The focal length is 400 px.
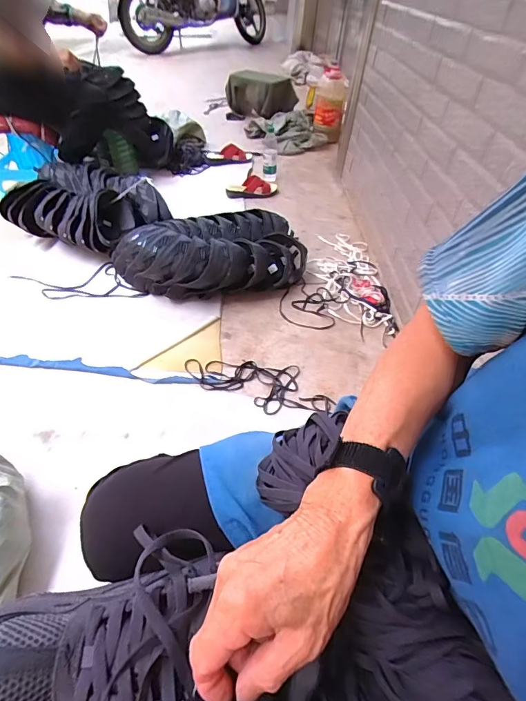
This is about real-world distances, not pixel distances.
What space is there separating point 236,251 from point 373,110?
100.5 cm

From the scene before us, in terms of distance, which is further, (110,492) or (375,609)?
(110,492)

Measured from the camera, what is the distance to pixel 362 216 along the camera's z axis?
1.670 metres

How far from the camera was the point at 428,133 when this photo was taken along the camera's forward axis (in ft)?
3.605

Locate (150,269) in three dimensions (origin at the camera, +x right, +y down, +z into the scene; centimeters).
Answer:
(-32.2, -23.3, 113.7)

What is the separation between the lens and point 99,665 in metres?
0.240

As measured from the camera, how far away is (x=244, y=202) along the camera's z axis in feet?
6.005

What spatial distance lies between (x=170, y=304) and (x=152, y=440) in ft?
1.595

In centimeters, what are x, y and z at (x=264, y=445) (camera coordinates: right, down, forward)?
(0.2, 9.5, 39.8)

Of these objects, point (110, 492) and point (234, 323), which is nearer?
point (110, 492)

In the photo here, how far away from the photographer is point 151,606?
0.814 feet

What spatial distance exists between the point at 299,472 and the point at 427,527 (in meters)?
0.103

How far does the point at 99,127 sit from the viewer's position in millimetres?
1732

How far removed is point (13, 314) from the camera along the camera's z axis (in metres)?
1.195

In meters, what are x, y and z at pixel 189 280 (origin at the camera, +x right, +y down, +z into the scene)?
(-0.211, -0.201, 1.137)

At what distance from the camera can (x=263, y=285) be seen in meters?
1.274

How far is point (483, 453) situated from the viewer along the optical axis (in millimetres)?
253

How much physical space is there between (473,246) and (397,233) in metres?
1.100

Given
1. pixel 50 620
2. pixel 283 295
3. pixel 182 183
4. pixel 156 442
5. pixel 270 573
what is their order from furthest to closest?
pixel 182 183, pixel 283 295, pixel 156 442, pixel 50 620, pixel 270 573

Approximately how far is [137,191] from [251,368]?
906 millimetres

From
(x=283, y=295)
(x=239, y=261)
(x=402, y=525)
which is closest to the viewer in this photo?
(x=402, y=525)

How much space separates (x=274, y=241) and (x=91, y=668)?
1.189m
